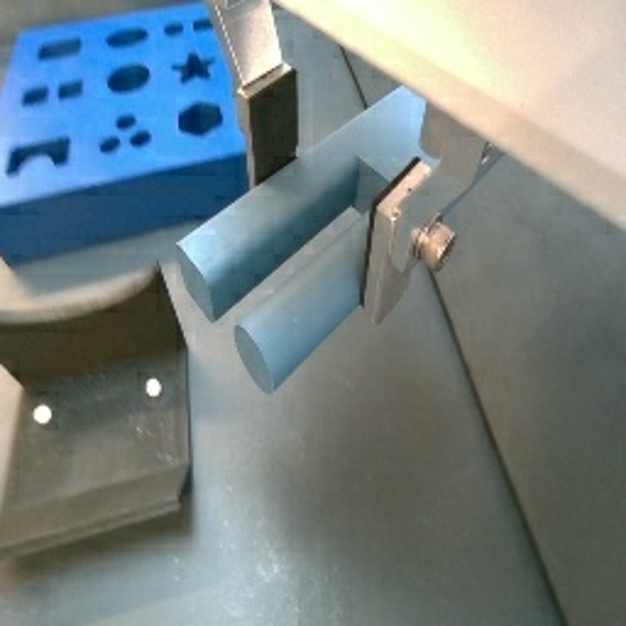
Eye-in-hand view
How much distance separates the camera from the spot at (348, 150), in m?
Its depth is about 0.16 m.
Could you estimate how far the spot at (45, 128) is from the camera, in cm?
Estimated at 34 cm.
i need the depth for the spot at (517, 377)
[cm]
25 cm or so.
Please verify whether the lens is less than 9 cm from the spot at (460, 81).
Yes
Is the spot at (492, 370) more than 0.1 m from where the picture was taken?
Yes
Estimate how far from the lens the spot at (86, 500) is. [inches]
Roughly 9 in.
